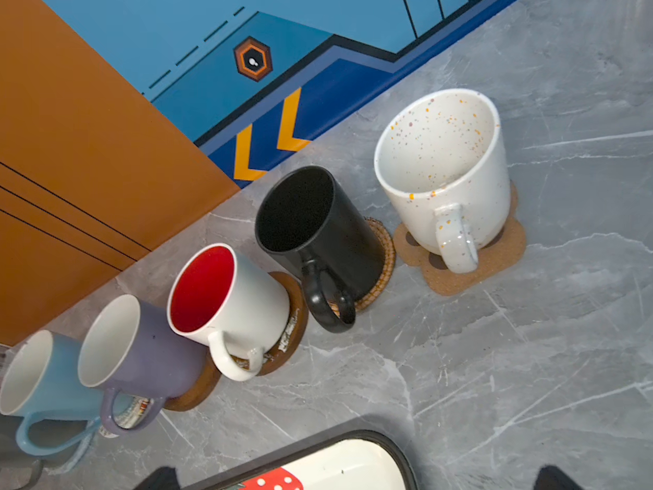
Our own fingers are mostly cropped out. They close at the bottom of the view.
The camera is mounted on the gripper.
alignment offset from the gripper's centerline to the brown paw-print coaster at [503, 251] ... Right: 12 centimeters, down: 2 centimeters
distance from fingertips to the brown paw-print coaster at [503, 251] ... 24 centimeters
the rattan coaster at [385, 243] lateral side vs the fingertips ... Right
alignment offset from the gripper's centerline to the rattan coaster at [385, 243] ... Right: 3 centimeters, down: 4 centimeters
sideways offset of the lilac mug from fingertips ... Left: 21 centimeters
